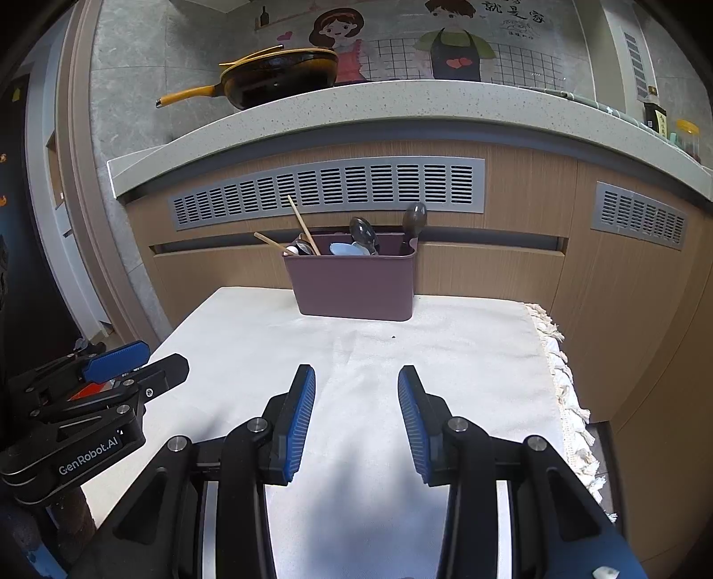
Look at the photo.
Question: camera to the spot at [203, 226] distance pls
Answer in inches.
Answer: 18.7in

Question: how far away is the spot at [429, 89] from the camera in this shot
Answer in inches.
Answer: 10.0in

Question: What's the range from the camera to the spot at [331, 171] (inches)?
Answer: 14.5in

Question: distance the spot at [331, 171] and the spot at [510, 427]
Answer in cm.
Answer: 39.9cm

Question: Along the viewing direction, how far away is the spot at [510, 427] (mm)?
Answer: 226mm

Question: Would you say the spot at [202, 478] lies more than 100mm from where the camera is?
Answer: no

